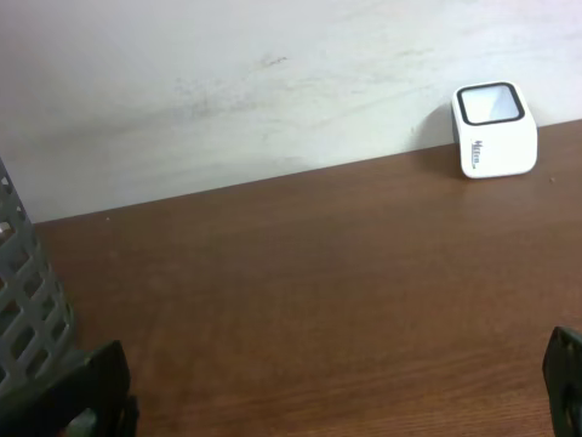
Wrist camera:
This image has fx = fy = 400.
How far does the grey basket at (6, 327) sit to either side of the jaws?
A. left: 211 millimeters
B. right: 211 millimeters
=> A.
What depth would a depth sensor at the camera report for the grey basket?
A. 1241 millimeters
B. 566 millimeters
C. 258 millimeters
D. 2724 millimeters
=> C.
